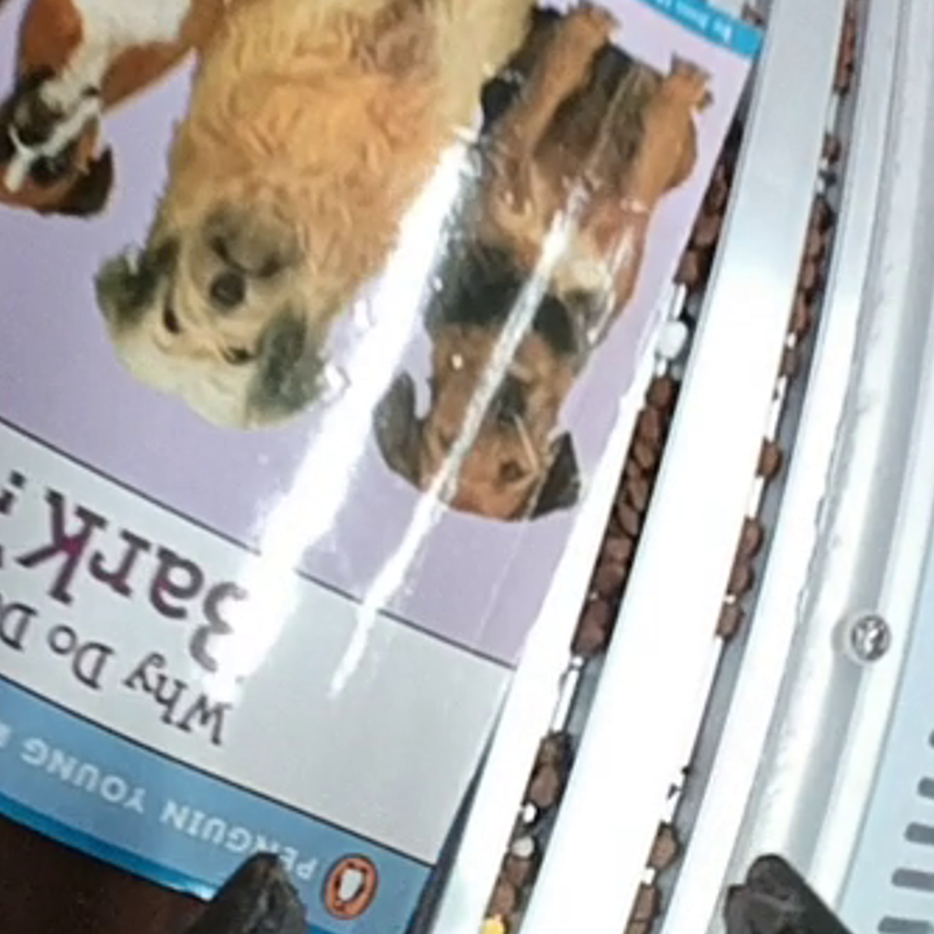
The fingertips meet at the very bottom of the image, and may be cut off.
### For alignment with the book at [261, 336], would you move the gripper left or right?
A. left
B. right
A. left

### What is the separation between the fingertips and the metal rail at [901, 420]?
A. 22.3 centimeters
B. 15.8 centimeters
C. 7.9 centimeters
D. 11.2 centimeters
B. 15.8 centimeters

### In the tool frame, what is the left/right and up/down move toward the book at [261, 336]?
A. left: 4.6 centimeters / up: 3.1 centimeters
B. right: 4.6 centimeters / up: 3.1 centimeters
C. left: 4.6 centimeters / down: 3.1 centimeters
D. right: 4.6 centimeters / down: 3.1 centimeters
A. left: 4.6 centimeters / up: 3.1 centimeters

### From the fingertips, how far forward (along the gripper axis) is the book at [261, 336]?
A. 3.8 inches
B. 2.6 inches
A. 3.8 inches

